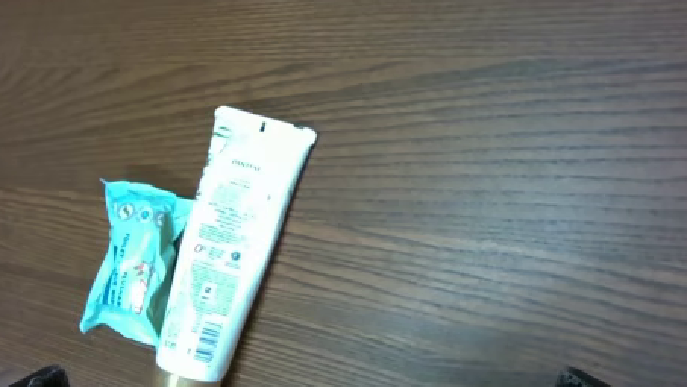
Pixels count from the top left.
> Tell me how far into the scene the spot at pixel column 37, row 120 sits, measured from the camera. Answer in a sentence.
I'd say 46.0cm.
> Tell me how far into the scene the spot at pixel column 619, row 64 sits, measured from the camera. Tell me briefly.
About 31.1cm.
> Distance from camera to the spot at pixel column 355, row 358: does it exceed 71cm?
no
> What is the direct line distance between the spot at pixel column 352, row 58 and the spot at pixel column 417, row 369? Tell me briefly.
~22.2cm
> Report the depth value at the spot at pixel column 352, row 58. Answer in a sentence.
I'd say 36.7cm.
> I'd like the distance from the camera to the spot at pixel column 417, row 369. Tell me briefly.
Somewhere near 31.1cm.
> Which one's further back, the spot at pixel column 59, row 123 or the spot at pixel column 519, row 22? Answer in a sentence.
The more distant is the spot at pixel column 59, row 123.
